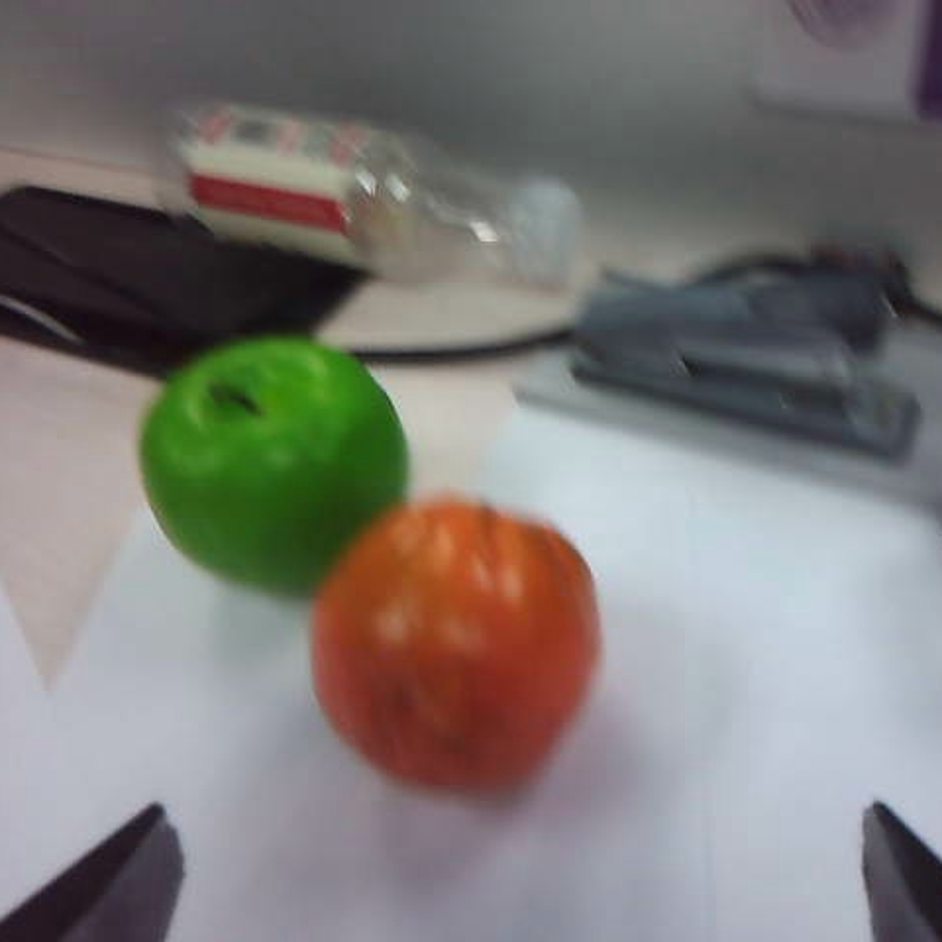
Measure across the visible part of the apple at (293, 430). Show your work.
Actual span ~ 8.1 cm
Edge pixels: (179, 550), (359, 361)
Span in the image = sqrt((359 - 179)**2 + (550 - 361)**2) = 261 px
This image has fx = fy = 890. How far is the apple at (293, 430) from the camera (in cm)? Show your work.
Distance from the camera = focal length * actual span / span in the image = 890 * 8.1 / 261 = 27.6 cm
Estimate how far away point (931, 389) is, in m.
0.342
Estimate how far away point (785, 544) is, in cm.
31.1
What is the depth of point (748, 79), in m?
0.349
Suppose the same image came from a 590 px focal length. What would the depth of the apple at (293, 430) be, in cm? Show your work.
Distance from the camera = focal length * actual span / span in the image = 590 * 8.1 / 261 = 18.3 cm
